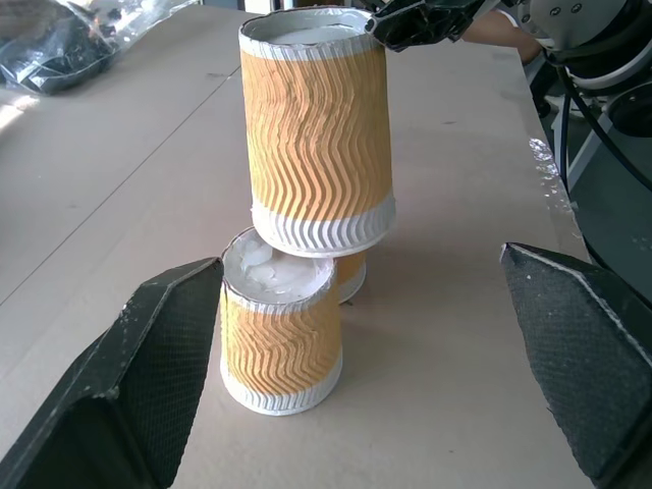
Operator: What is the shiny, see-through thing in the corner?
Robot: A clear plastic bag
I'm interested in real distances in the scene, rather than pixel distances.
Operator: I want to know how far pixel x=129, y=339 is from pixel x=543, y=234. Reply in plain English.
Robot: Roughly 33.6 cm in a straight line.
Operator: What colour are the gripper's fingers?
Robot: Black
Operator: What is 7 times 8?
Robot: Seven times eight is 56.
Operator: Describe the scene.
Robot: Ridged cylindrical containers with pale rims sit on a flat surface, with the largest one raised above the others. Two dark gripper fingers reach in from the left and right. Another piece of robotic equipment is at the top right, and a clear plastic bag with dark contents is at the top left.
